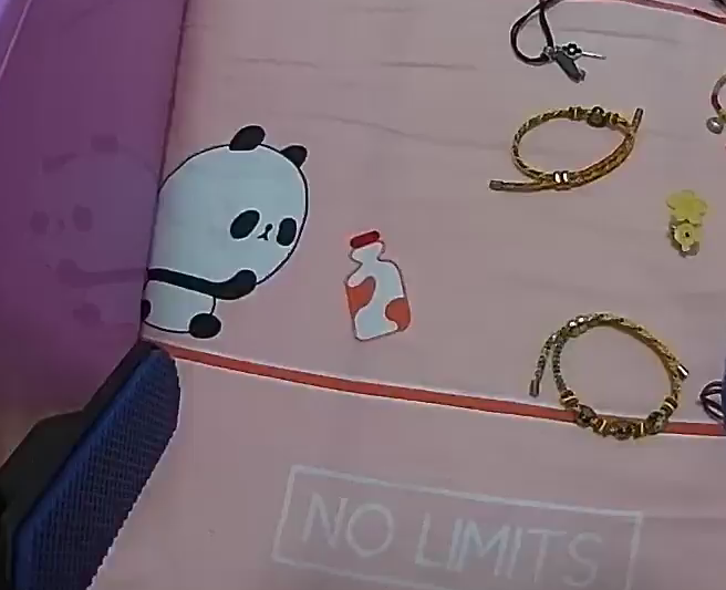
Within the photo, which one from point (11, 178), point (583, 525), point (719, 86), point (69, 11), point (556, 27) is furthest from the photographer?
point (556, 27)

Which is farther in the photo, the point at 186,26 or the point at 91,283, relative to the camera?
the point at 186,26

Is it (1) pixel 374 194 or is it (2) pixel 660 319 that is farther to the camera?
(1) pixel 374 194

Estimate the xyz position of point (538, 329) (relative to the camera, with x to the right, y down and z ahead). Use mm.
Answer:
(78, 17, 300)

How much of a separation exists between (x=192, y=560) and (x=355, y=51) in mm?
285

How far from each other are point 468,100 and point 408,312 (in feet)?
0.397

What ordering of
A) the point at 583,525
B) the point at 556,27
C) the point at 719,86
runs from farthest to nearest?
1. the point at 556,27
2. the point at 719,86
3. the point at 583,525

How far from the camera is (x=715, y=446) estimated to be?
26.7 centimetres

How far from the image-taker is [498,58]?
1.156 feet

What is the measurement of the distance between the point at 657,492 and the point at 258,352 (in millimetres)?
191

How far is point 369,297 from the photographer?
32.0cm

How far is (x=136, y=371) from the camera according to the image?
10.7cm

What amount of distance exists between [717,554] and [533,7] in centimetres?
31.1

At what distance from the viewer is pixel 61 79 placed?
0.790 ft

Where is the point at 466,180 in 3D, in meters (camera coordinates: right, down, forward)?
(0.051, -0.056, 0.331)

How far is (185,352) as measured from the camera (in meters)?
0.329

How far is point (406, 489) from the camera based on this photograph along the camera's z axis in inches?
11.35

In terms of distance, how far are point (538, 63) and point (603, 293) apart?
5.39 inches

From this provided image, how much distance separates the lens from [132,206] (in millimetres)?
325

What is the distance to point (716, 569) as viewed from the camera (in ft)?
0.816

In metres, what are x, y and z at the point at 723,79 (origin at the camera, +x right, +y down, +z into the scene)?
(0.201, -0.115, 0.326)

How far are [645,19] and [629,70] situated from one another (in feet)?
0.141

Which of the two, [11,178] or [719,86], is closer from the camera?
[11,178]
